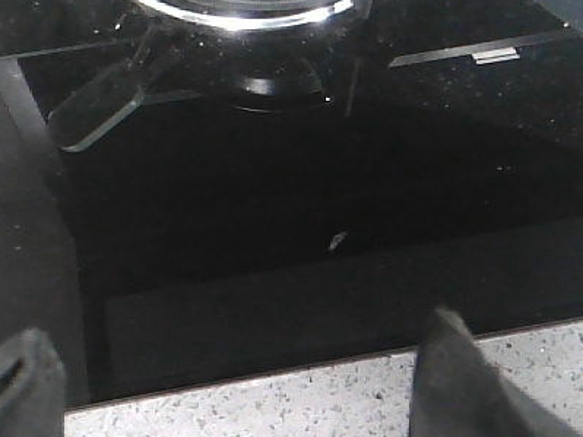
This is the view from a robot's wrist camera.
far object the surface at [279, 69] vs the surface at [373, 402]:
The surface at [279, 69]
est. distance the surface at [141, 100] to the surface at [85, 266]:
3.1 in
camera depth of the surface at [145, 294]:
10.5 in
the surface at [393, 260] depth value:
10.9 in
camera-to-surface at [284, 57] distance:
12.6 in
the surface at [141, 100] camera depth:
12.1 in
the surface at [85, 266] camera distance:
10.7 in
